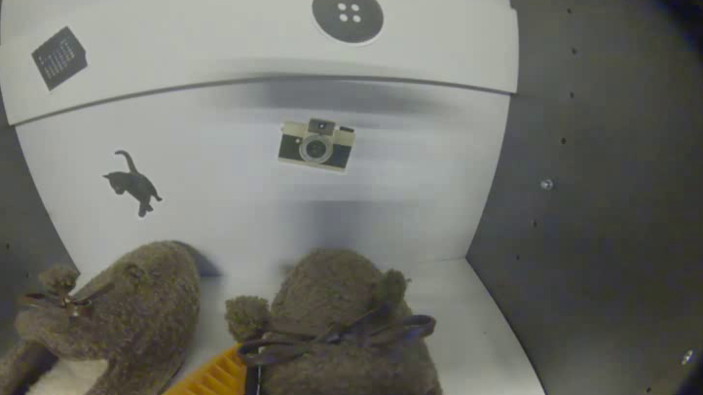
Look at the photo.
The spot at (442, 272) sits 24.7 centimeters from the camera.
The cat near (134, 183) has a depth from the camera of 17.0 centimeters.
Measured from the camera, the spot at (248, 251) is 21.8 centimeters away.
